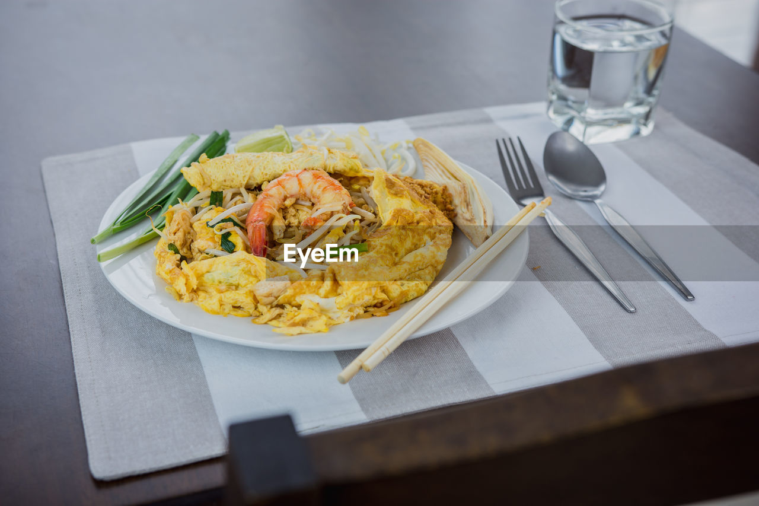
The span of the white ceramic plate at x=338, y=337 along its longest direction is 20.6 centimeters.
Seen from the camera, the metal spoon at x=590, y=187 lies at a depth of 69.6 centimeters.
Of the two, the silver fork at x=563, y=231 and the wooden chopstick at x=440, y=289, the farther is the silver fork.
